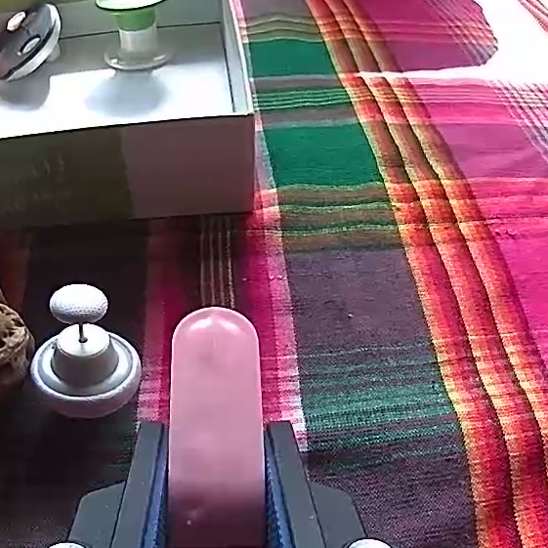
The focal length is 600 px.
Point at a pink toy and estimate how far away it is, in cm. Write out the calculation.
Position in the image: (214, 357)
Edges: (169, 427), (263, 427)
Apparent size = 263 - 169 = 94 px
Physical size ≈ 1.8 cm
Depth = focal length · physical size / apparent size = 600 · 1.8 / 94 = 11.5 cm
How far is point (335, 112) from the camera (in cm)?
22.3
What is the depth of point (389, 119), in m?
0.219
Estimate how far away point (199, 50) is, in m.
0.261
